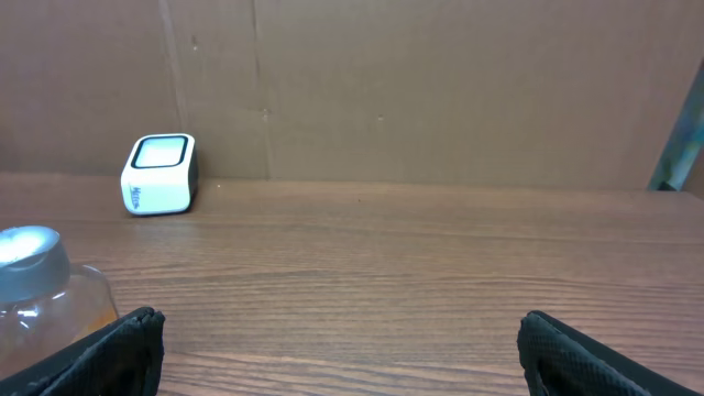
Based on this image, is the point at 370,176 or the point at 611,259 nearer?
the point at 611,259

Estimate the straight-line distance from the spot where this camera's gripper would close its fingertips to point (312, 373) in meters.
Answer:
0.222

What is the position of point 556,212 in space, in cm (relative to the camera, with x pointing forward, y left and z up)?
(53.9, -31.5, -2.5)

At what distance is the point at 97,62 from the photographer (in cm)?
58.0

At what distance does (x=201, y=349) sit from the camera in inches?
12.09

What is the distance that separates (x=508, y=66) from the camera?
0.543 metres

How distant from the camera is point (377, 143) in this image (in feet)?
1.995

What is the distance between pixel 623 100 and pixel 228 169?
0.663 metres

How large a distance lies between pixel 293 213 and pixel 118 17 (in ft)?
1.346

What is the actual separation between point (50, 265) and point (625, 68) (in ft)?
2.313

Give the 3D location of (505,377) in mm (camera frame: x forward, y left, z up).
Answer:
(284, -125, -145)

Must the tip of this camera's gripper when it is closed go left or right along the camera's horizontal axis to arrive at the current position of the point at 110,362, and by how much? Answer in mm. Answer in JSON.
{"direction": "left", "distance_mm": 48}

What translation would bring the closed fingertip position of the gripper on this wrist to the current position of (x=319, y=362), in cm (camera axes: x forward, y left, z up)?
(20.1, 2.4, -10.3)

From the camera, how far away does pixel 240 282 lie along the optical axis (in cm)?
38.7

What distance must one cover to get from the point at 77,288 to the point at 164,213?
35.8 cm

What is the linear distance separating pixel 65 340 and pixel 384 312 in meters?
0.248

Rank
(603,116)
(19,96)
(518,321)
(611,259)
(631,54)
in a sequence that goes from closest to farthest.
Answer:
(518,321)
(611,259)
(631,54)
(603,116)
(19,96)

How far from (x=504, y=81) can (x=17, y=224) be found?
739mm

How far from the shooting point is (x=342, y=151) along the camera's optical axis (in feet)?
2.027

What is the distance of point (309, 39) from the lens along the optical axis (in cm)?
54.4

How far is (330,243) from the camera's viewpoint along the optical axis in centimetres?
45.8

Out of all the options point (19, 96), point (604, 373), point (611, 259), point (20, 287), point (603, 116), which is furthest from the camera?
point (19, 96)

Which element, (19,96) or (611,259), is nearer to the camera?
(611,259)

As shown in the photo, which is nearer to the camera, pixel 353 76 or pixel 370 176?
pixel 353 76

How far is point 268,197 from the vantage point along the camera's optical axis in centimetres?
57.7

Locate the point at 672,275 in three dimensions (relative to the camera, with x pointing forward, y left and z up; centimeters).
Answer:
(40.4, -37.0, -9.0)

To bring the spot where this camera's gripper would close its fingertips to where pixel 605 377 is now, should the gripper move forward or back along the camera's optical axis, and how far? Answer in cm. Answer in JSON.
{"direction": "back", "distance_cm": 2.9}
